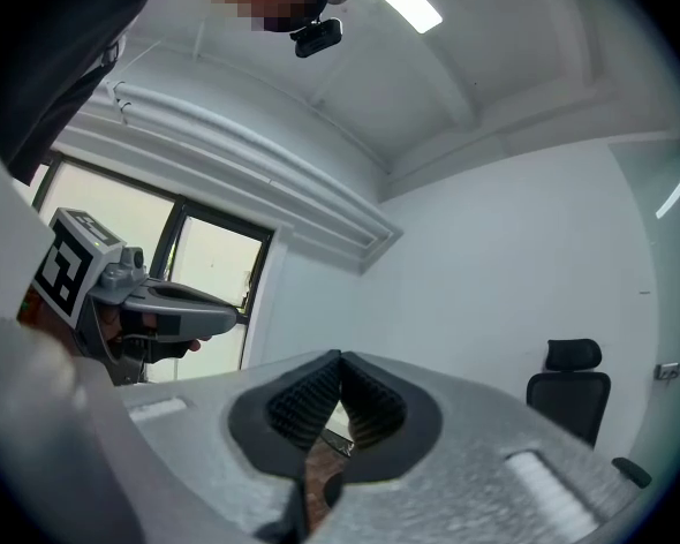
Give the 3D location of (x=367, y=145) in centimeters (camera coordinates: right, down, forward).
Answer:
(38.2, -175.3, 208.0)

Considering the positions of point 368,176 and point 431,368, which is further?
point 368,176

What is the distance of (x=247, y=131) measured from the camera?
82.9 centimetres

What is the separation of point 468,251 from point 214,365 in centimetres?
246.1

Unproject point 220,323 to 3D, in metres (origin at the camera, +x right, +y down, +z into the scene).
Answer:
(-0.114, 0.050, 0.144)

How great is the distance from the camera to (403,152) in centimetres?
210.8

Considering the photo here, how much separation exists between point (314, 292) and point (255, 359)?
821mm

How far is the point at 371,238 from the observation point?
2039 mm

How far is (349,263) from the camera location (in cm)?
198.9

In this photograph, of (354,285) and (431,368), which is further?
(354,285)

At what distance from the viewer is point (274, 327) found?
145.9 cm

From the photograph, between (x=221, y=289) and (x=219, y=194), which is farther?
(x=221, y=289)

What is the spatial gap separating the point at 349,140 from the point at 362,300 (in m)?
2.040

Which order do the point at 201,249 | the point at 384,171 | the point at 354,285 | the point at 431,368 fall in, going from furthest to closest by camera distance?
the point at 384,171, the point at 354,285, the point at 201,249, the point at 431,368

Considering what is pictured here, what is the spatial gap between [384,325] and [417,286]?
50.0 cm

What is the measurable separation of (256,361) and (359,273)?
4.645 ft

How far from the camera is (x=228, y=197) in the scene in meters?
1.236

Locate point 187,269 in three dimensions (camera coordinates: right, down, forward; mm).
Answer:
(-1452, -21, 1333)

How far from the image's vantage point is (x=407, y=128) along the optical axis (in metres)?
1.741

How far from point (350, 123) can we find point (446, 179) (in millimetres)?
1376

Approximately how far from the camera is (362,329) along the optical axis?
6.026 ft

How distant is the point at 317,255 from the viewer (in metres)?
1.752

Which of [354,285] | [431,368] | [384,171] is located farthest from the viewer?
[384,171]
